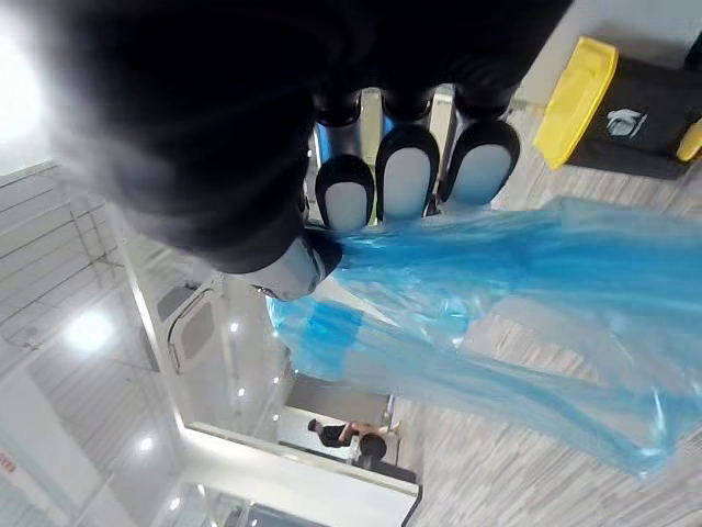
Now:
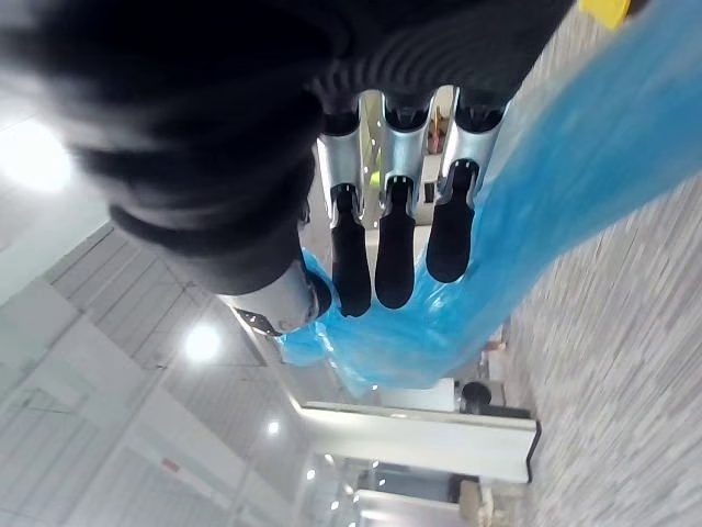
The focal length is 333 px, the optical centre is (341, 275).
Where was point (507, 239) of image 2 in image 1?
moved
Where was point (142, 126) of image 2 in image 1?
on the gripper
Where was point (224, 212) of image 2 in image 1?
on the gripper
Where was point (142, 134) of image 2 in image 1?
on the gripper
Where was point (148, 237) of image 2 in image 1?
on the gripper
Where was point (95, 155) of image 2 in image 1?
on the gripper
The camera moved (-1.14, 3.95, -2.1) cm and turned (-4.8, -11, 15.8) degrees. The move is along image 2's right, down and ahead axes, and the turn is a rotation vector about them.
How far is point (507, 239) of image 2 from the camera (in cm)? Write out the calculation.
Same point in image 1: it moved, so can't triangulate
Estimated depth ≈ 11.0 cm
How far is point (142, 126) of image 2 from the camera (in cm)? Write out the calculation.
Same point in image 1: it moves with the camera, so can't triangulate
Estimated depth ≈ 4.5 cm
